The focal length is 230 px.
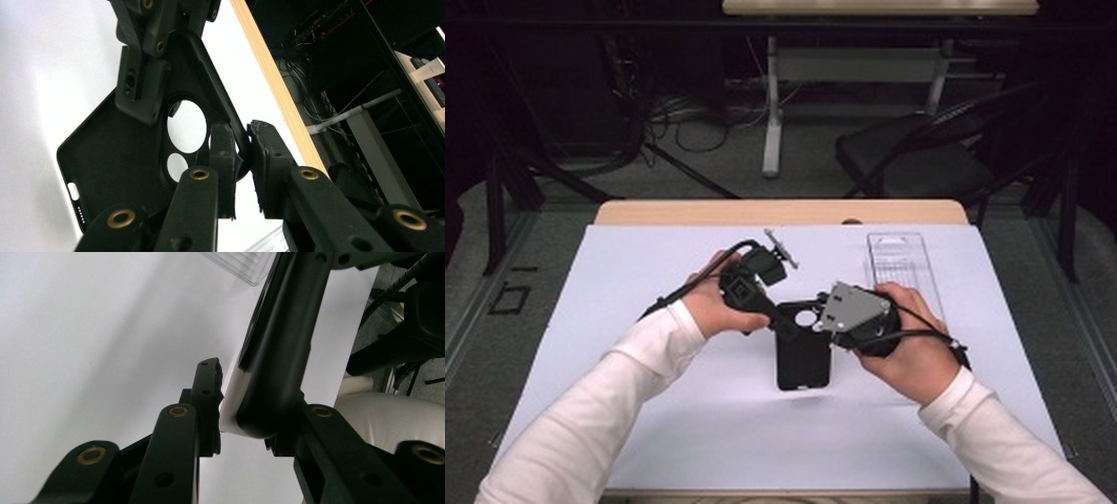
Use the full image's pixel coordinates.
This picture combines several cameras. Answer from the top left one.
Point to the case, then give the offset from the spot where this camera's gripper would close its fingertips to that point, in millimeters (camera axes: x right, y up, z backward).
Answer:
(119, 152), offset (-72, -11, -29)

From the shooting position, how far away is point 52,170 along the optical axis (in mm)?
205

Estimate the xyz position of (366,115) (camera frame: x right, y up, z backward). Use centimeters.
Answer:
(93.4, 6.0, -147.1)

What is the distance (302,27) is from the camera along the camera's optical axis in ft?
5.60

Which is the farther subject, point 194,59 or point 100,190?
point 100,190

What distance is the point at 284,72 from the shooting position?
182.4 cm

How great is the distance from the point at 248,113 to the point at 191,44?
30.1cm

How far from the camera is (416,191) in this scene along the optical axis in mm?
1588

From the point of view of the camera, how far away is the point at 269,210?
0.08 m

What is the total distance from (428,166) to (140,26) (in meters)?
2.03

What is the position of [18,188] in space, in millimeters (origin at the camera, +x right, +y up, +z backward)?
(-169, -52, -187)

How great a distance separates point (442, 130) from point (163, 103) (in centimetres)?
108.2

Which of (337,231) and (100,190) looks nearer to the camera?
(337,231)

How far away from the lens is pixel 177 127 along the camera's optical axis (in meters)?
0.30

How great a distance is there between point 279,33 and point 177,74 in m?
1.61

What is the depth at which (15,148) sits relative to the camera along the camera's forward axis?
0.20 metres

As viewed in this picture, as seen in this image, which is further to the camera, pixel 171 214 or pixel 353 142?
pixel 353 142

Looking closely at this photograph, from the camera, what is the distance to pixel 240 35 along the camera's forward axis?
485mm
